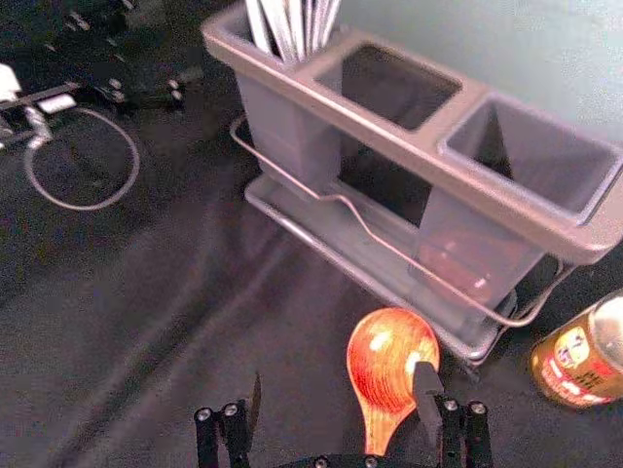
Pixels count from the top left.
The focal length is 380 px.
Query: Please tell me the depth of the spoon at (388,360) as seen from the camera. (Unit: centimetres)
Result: 26.4 centimetres.
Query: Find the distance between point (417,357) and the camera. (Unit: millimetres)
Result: 261 millimetres.
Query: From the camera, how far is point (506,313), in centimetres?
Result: 27.6 centimetres.
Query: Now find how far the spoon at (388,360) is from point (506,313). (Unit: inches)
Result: 3.7 inches.
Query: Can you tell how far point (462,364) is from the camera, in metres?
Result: 0.271 metres.
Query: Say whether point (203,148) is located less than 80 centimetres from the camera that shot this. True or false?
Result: True.
